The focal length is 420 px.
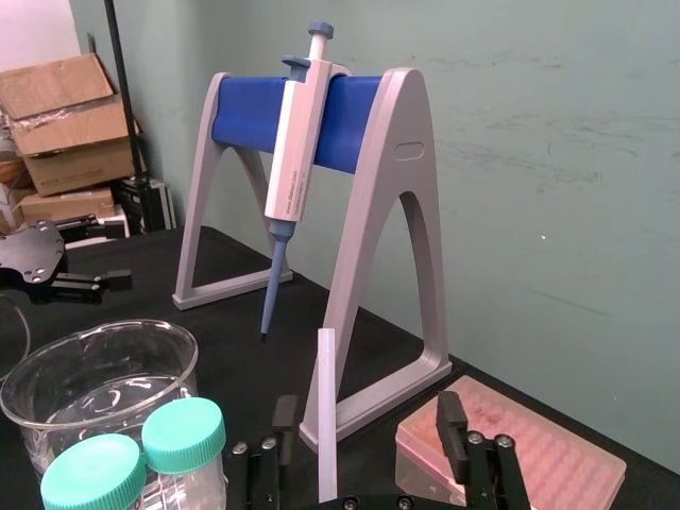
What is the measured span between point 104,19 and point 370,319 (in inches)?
78.02

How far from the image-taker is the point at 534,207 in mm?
603

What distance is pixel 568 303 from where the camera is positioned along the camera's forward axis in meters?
0.601

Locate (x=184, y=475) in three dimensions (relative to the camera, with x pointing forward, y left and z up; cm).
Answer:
(17.5, 6.8, -9.0)

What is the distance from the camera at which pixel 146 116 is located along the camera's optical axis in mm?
1666

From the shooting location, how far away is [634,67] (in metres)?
0.476

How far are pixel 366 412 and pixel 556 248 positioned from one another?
40.7 centimetres

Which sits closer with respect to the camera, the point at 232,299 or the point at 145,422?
the point at 145,422

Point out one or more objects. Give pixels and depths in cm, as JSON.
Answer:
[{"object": "rod", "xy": [326, 415], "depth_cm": 16.1}]

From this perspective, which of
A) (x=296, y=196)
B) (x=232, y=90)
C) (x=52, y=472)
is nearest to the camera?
(x=52, y=472)

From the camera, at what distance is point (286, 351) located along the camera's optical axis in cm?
43.8

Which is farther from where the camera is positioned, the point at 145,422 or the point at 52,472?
the point at 145,422

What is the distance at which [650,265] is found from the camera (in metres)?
0.514

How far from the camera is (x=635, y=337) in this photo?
546 millimetres

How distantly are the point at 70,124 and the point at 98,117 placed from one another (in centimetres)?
9.6

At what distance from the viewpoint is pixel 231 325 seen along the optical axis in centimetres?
48.5

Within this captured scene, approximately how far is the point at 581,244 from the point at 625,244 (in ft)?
0.169

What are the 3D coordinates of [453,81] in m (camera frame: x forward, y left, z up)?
(0.648, -0.170, 0.281)
